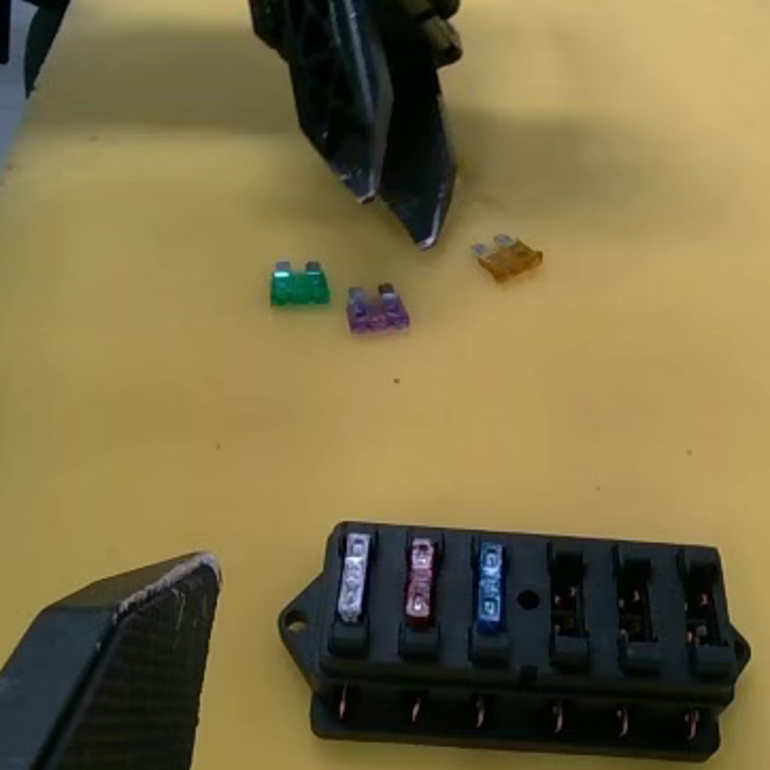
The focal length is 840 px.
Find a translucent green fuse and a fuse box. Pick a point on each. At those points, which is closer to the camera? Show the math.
Translucent green fuse: at (290, 290), depth ≈ 26.0 cm
Fuse box: at (432, 634), depth ≈ 18.2 cm
Depths: 18.2 < 26.0
Answer: fuse box
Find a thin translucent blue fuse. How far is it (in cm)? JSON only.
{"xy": [494, 556], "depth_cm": 19.2}
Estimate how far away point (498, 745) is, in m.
0.19
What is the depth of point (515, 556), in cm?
19.6
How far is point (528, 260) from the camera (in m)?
0.28
